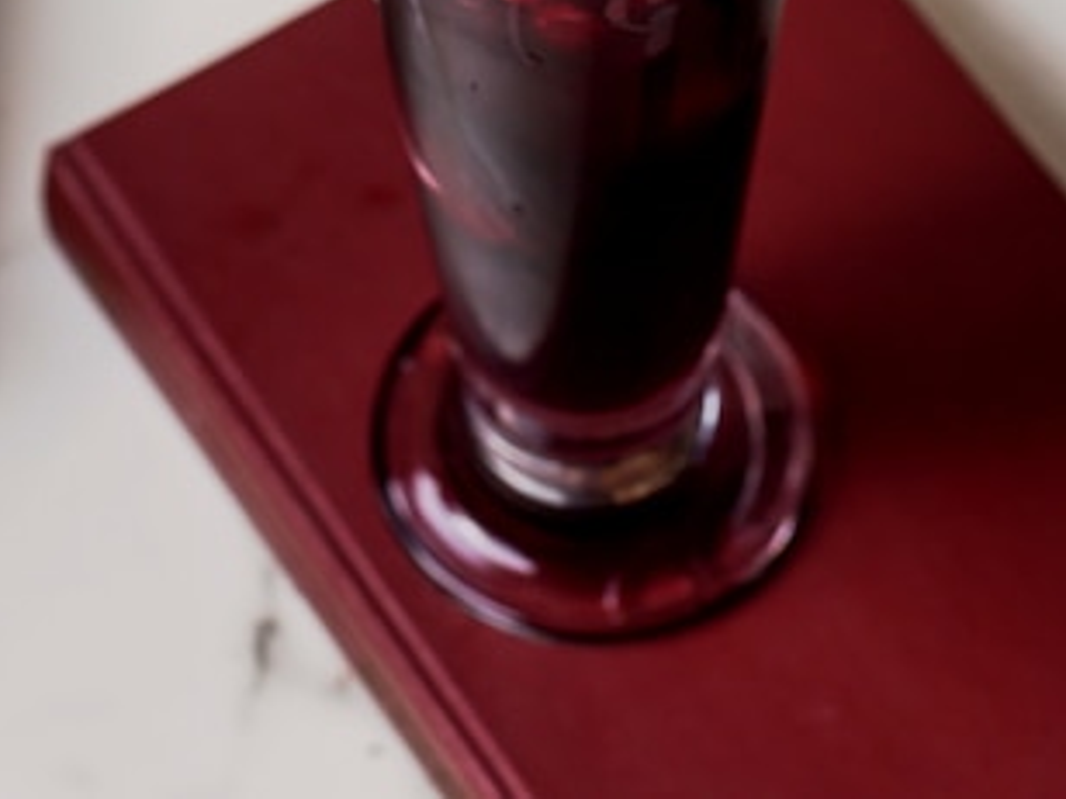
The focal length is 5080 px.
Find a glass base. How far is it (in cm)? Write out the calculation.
Position in the image: (600, 541)
Opposite edges: (389, 510), (808, 485)
Span in pixels = √((808 − 389)² + (510 − 485)²) = 420 px
Real span ≈ 7.1 cm
Distance = focal length × real span / span in pixels = 5080 × 7.1 / 420 = 85.9 cm
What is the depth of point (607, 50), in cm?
73.6
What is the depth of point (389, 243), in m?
0.88
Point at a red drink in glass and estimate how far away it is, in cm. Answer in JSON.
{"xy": [576, 160], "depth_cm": 76.5}
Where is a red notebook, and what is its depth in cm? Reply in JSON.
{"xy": [939, 489], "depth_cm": 85.0}
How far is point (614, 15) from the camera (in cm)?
72.8
